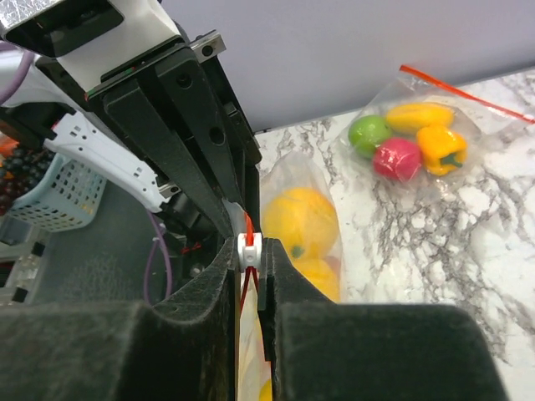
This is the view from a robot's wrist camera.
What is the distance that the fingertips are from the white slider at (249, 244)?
1.6 centimetres

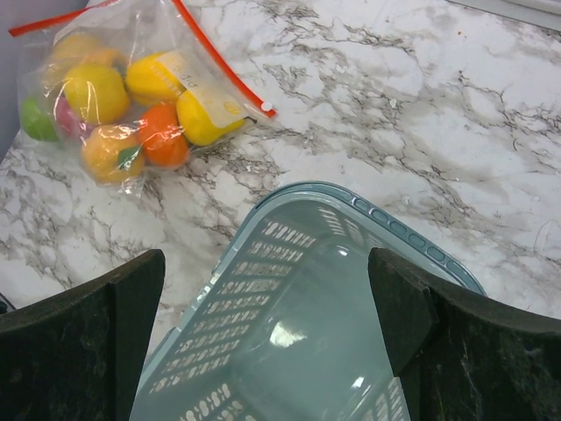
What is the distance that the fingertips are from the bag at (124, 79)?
45.0 centimetres

